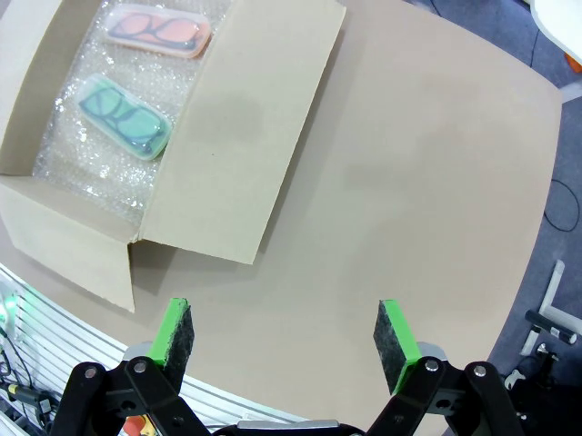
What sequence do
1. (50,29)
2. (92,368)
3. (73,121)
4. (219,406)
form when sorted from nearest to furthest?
(92,368), (50,29), (73,121), (219,406)

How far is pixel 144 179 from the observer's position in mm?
395

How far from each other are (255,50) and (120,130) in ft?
0.638

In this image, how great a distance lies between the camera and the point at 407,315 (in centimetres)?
39.2

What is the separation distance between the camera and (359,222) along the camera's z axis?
0.388 meters

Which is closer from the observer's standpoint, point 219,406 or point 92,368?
point 92,368

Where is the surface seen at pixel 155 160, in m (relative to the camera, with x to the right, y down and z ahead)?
(-0.173, -0.082, 0.392)

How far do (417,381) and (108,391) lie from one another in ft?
0.318

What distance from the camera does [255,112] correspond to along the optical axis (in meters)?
0.321

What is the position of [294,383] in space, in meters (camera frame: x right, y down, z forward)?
(0.003, 0.213, 0.406)

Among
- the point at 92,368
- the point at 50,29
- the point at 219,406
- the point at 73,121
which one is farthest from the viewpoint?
the point at 219,406

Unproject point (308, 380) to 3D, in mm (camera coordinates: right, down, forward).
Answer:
(23, 207, 404)

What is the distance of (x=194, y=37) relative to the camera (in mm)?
355

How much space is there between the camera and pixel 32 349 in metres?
0.590

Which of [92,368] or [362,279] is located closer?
[92,368]

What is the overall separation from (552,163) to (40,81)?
2.411 ft

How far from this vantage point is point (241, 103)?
0.314 metres

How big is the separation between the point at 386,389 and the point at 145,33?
0.585 meters

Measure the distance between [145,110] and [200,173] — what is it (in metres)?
0.144

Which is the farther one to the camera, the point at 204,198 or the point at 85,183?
the point at 85,183

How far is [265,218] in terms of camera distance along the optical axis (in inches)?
13.77

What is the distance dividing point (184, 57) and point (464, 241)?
1.433ft

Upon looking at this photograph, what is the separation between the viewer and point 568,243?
4.046 ft
